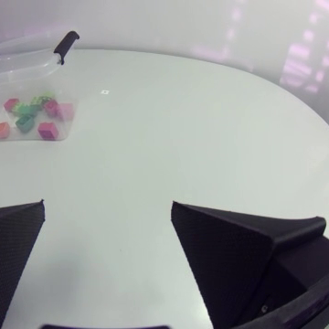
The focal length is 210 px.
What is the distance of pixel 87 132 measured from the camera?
1.284ft

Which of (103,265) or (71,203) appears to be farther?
(71,203)

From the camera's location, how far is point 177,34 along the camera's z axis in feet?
1.898

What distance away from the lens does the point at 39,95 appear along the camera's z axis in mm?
271

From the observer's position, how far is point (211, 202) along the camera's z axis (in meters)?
0.330

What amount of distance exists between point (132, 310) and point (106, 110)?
38.7 cm

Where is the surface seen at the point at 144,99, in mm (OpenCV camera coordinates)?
(-44, -152, 467)

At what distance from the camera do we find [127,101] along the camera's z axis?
45.8cm

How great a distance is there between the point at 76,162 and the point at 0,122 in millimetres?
184

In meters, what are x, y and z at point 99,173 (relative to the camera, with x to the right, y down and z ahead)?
(-0.108, 0.017, 0.339)

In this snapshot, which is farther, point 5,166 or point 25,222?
point 5,166

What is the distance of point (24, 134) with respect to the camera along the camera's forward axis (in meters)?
0.347

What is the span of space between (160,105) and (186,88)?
10.7 centimetres

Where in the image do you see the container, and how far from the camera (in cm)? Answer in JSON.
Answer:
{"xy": [14, 95], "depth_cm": 25.8}

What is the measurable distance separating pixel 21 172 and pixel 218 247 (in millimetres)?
376

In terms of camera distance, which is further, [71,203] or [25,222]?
[71,203]

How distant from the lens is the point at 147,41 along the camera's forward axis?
611 millimetres

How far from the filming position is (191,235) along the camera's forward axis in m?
0.088
